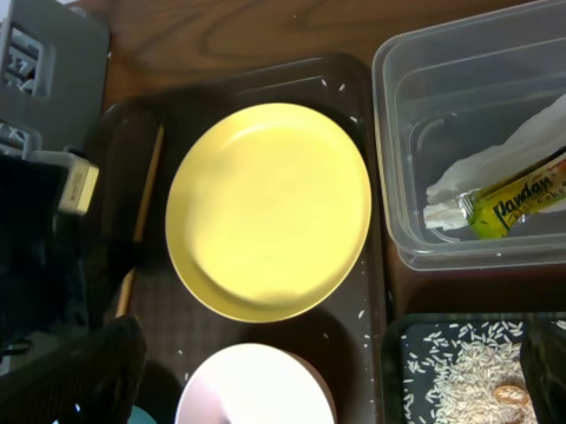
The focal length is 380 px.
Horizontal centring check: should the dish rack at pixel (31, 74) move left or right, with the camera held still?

Right

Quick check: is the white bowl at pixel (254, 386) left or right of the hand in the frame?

Left

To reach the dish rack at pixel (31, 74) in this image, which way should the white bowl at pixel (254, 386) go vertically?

Up

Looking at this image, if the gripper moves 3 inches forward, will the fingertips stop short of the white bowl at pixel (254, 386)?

Yes

